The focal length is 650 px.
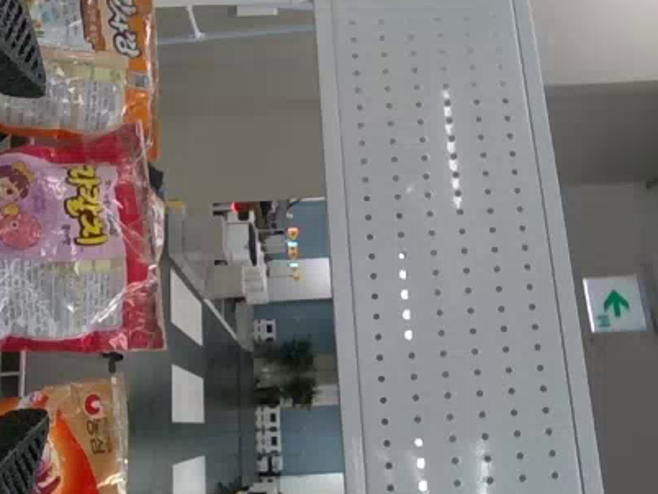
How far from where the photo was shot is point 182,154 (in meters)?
2.095

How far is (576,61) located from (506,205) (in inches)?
58.64

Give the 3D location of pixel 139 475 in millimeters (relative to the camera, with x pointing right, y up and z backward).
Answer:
(-1455, -1762, -4881)

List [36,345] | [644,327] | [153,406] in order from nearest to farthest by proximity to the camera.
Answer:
[36,345] < [644,327] < [153,406]

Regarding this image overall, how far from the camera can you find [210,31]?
1.808 metres

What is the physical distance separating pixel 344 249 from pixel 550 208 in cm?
17.5

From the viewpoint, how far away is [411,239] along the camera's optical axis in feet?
1.722

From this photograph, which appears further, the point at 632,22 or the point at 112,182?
the point at 632,22

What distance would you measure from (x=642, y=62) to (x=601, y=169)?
0.597 meters

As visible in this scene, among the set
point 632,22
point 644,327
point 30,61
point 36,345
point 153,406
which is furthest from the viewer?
point 153,406

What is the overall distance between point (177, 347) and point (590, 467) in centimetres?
624.1

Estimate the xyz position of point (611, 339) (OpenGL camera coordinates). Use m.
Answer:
(1.123, -0.370, -2.611)

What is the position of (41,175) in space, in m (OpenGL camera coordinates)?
(-0.208, 0.052, -0.457)

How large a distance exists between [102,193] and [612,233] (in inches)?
97.20

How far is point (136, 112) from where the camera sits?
0.530 m

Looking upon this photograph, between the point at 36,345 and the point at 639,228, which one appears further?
the point at 639,228

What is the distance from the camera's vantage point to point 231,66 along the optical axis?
180.9 centimetres

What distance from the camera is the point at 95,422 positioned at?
45.5cm

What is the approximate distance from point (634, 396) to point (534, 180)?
2345mm

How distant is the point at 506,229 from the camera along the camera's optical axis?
20.94 inches

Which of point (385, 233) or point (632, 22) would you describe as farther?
point (632, 22)

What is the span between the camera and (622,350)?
8.502ft

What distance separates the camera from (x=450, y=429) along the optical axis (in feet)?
1.616
